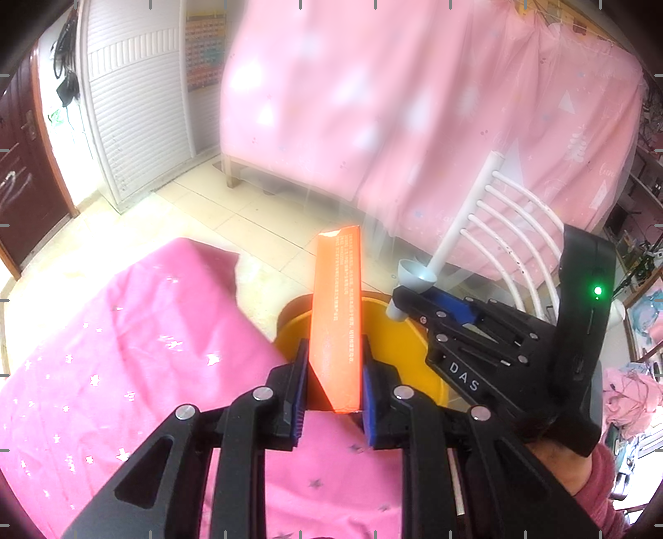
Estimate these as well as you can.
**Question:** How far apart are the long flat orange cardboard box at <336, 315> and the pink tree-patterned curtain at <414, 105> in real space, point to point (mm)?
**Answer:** 1076 mm

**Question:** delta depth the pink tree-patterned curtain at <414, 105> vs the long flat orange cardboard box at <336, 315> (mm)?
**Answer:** 706 mm

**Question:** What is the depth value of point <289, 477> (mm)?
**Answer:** 136 mm

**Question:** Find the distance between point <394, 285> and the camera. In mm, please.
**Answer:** 1241 mm

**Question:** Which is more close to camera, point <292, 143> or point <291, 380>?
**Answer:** point <291, 380>

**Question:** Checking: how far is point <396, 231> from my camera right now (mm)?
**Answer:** 1113 mm

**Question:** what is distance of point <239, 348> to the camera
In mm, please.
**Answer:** 193 mm

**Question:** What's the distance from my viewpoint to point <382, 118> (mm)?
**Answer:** 888 mm

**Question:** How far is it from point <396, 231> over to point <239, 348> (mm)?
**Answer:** 1029 mm

